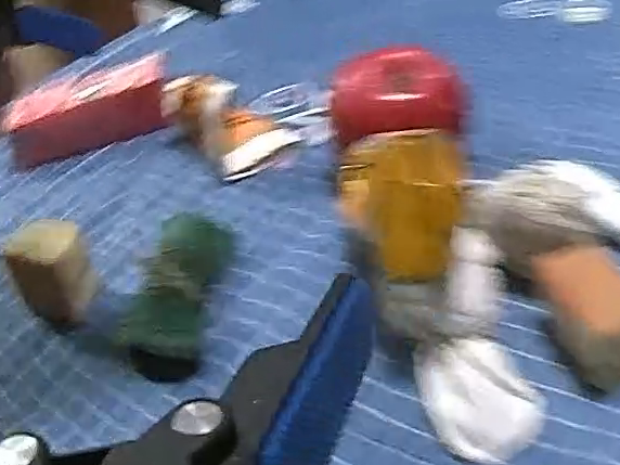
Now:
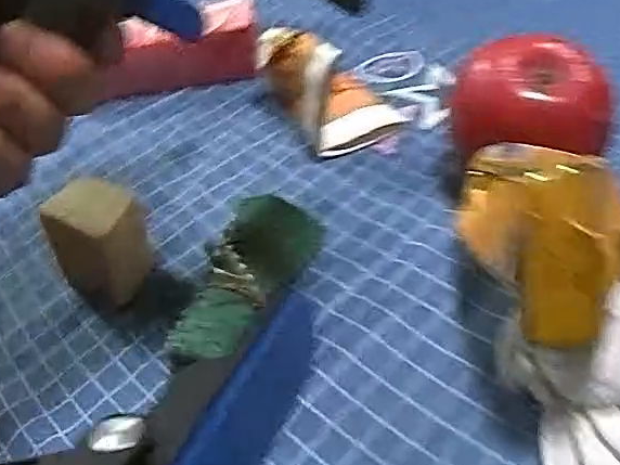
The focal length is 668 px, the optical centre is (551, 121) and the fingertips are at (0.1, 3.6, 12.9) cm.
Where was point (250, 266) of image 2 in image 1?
[180, 268]
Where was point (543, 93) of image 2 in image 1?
[403, 93]
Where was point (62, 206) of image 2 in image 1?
[18, 246]
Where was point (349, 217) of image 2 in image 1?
[257, 223]
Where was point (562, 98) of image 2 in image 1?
[419, 94]
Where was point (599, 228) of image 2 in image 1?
[434, 180]
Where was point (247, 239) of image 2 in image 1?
[174, 249]
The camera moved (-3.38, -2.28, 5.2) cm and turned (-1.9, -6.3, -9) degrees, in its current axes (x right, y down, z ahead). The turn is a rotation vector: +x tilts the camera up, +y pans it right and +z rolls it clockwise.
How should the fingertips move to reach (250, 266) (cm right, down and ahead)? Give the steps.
Same point in image 1: (180, 268)
Lens distortion: large, but it has little effect on this depth
With the camera's turn undone = (180, 268) rotated by (1.9, 6.3, 9) degrees = (257, 187)
Disparity in y = 187 - 266 = -79 px
Pixels from centre = 187 - 121 = 66 px
Depth = (focal length · move down - pixels from centre · move ahead) / disparity = (668 · (-2.28) - 66 · 5.2) / (-79) = (-1523.04 - 343.2) / (-79) = -1866.24 / (-79) = 23.6 cm
Right of the camera ≈ -11.6 cm
Down from the camera ≈ 5.6 cm
Offset = (right, down, depth) - fingertips = (-11.6, 5.6, 23.6) - (0.1, 3.6, 12.9) = (-11.7, 2.0, 10.7) cm
Between the fingers? no
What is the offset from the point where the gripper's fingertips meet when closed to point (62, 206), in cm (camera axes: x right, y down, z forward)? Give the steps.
Same point in image 1: (18, 246)
Lens distortion: too large to triangulate
Depth by eye ≈ 22.1 cm
Right of the camera ≈ -20.3 cm
Down from the camera ≈ 3.5 cm
Offset = (right, down, depth) - fingertips = (-20.3, 3.5, 22.1) - (0.1, 3.6, 12.9) = (-20.4, -0.1, 9.2) cm
Between the fingers? no
